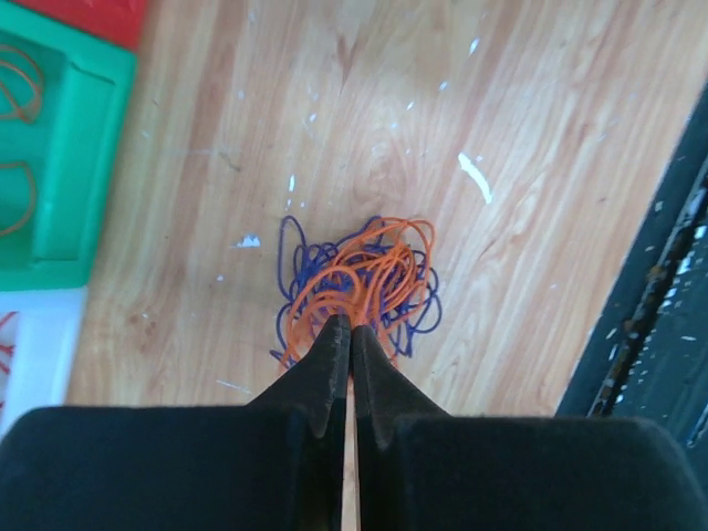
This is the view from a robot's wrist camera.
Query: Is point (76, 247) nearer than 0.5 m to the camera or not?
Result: yes
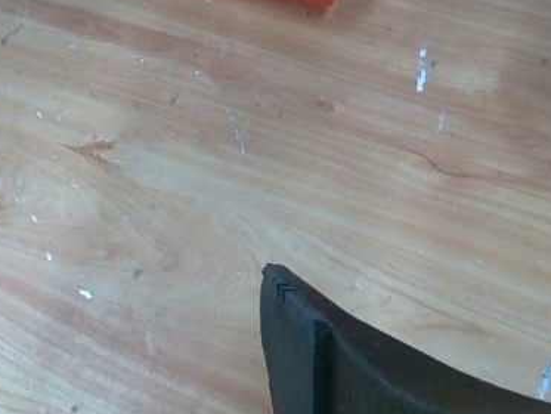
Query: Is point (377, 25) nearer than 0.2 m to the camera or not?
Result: no
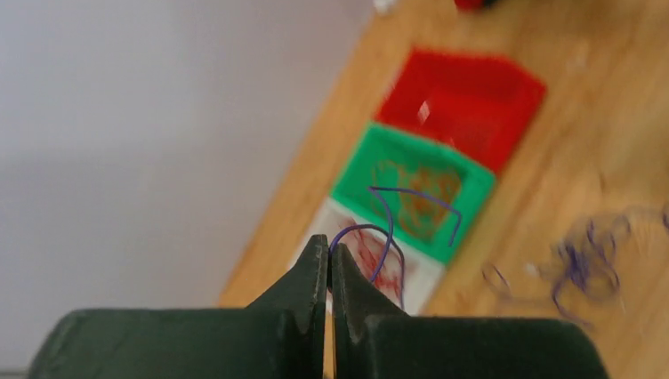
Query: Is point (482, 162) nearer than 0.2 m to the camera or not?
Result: no
